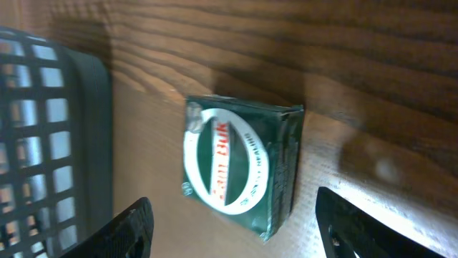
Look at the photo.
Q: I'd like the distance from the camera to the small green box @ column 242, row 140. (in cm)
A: 11.0
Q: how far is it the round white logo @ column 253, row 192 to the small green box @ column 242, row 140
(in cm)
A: 2.6
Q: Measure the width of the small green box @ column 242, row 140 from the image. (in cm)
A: 6.3
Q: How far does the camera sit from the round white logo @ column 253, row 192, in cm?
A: 11.1
